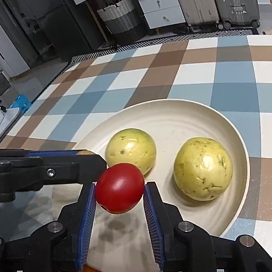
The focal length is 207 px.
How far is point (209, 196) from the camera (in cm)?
14.1
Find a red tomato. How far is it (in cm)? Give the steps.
Pixel: (120, 187)
Edges: (103, 208), (137, 168)
Apparent size = √((137 - 103)² + (208 - 168)²) = 52 px
True size ≈ 3.0 cm
Depth = focal length · true size / apparent size = 207 · 3.0 / 52 = 11.9 cm
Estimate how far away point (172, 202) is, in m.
0.175
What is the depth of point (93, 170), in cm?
14.0
